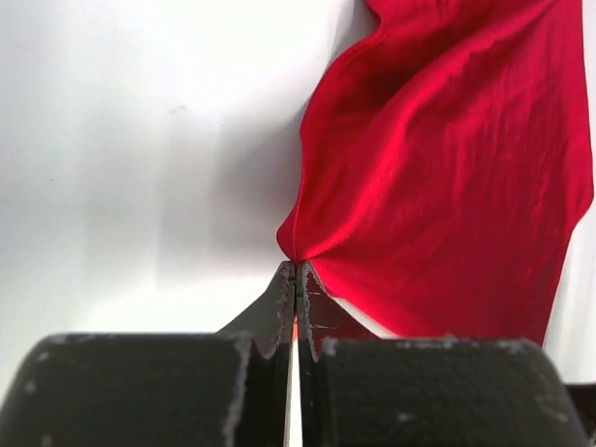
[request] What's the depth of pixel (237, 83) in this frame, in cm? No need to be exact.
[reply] About 20 centimetres
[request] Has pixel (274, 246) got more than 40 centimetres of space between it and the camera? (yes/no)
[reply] No
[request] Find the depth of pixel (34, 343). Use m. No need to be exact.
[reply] About 0.15 metres
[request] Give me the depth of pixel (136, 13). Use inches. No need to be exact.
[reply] About 7 inches
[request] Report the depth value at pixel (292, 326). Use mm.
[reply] About 87 millimetres
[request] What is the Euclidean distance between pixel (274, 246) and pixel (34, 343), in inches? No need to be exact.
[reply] About 5 inches
